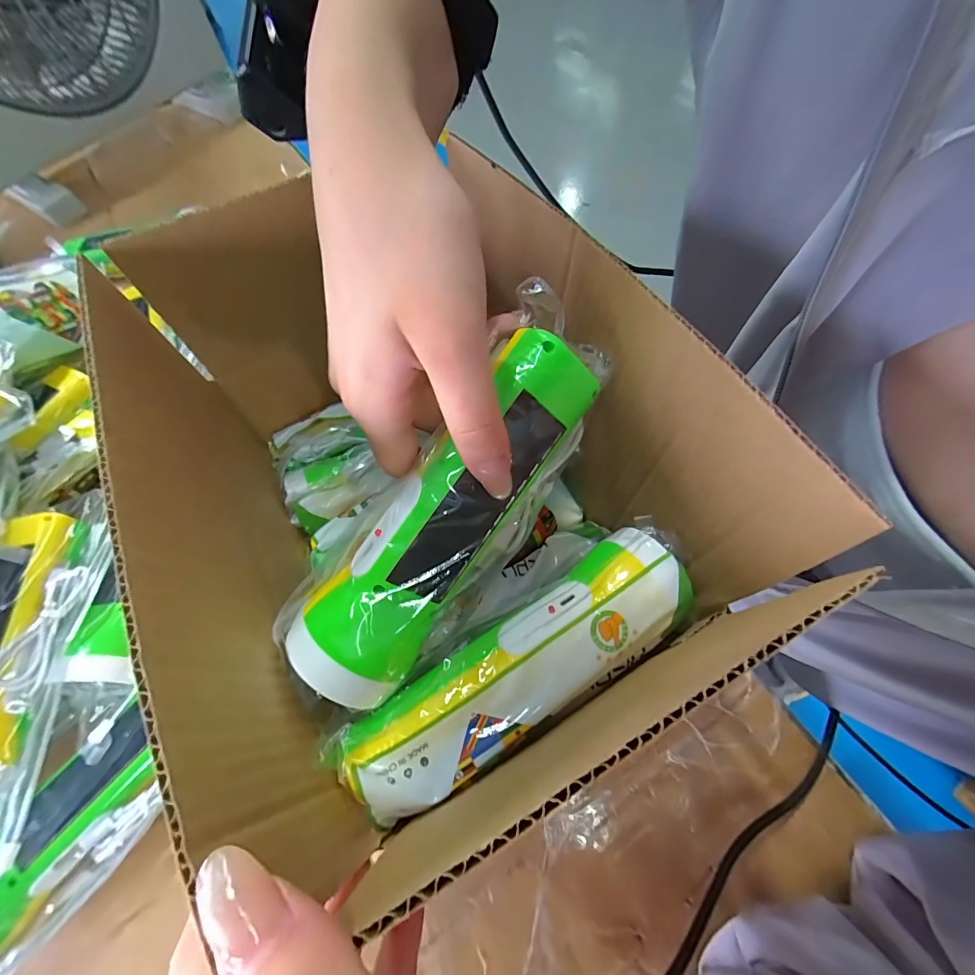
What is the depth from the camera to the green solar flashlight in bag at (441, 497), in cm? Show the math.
Edge pixels: (577, 353), (316, 692)
Actual span across the view ≈ 18.3 cm
Apparent span = √((577 - 316)² + (692 - 353)²) = 428 px
Focal length ≈ 430 px
Distance from the camera = focal length · actual span / apparent span = 430 · 18.3 / 428 = 18.4 cm
